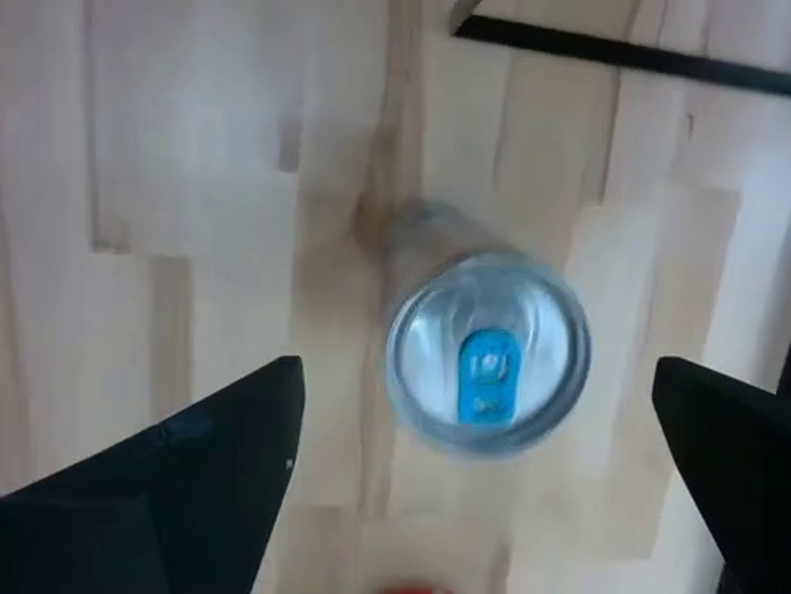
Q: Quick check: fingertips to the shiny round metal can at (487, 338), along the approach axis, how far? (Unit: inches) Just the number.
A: 1.0
